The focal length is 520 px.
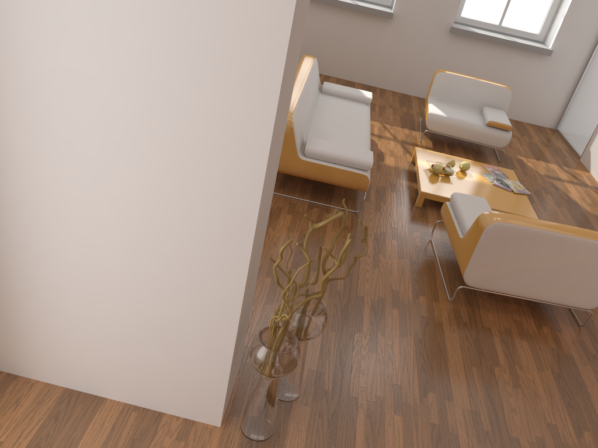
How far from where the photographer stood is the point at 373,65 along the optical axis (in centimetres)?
717

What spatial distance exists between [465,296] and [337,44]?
4752 millimetres

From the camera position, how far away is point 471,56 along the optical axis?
6935mm

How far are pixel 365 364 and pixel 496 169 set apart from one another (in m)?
3.09

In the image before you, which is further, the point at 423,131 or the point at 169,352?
the point at 423,131

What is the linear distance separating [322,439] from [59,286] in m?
1.28

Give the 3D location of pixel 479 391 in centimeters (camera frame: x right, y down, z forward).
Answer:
(95, 88, 272)

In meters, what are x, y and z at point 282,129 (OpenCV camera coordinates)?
(-0.06, -0.33, 1.78)

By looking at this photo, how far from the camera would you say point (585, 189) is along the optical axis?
18.1 feet

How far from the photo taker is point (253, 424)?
2.17 m

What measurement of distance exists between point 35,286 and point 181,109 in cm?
98

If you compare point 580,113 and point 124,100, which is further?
point 580,113

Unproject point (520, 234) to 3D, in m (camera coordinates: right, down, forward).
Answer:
(1.28, 0.06, 3.00)

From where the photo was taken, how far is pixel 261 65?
4.70 feet

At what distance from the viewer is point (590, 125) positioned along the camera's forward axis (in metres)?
6.30

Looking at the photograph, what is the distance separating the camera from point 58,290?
1973 mm

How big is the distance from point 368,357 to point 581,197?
370cm

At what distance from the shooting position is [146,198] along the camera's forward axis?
1.71 metres

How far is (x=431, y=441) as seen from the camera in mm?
2388

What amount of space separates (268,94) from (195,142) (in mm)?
278

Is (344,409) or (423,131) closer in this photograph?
(344,409)

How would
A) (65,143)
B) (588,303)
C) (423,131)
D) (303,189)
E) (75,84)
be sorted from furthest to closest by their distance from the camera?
(423,131) > (303,189) > (588,303) > (65,143) > (75,84)

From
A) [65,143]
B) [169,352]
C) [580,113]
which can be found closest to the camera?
[65,143]
